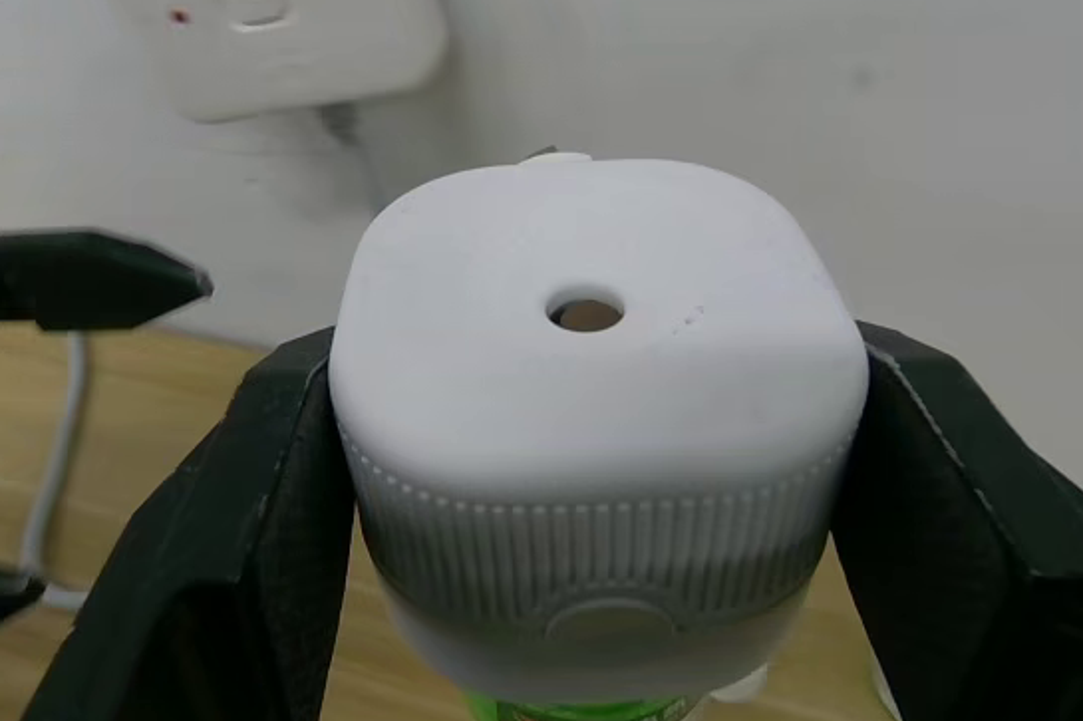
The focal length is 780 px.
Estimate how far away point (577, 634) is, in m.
0.074
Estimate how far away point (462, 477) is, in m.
0.066
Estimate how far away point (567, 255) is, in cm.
8.5
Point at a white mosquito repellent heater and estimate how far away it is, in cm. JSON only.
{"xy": [599, 362], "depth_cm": 7.2}
